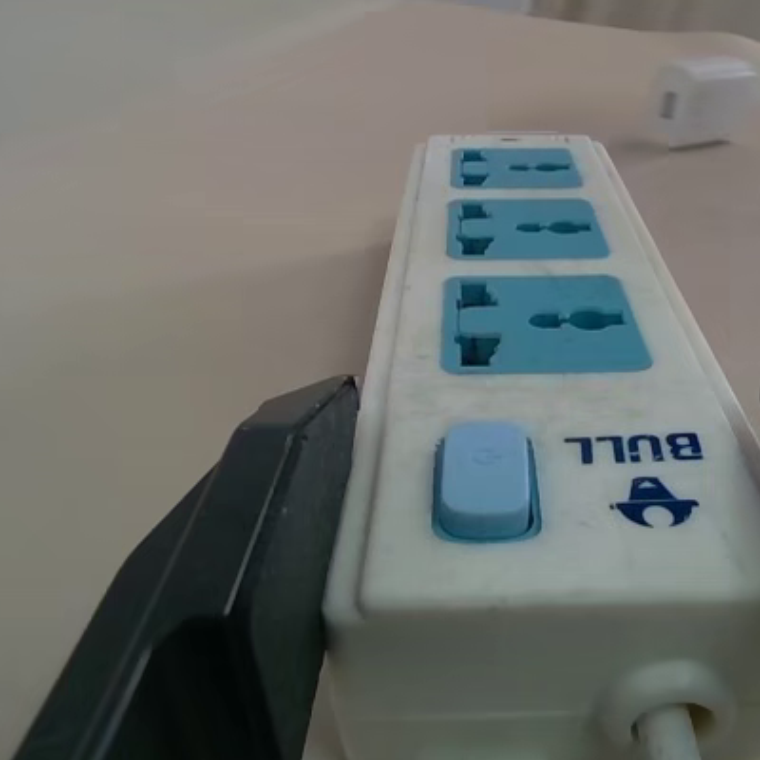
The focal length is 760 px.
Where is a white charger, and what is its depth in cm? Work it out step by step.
Location: (705, 95)
Edges: (700, 57), (700, 145)
Size in the image = 145 - 57 = 88 px
Physical size ~ 3.8 cm
Distance from the camera = focal length * physical size / size in the image = 760 * 3.8 / 88 = 32.8 cm
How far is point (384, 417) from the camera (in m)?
0.110
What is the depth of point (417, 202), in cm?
18.8
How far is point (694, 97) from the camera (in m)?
0.332
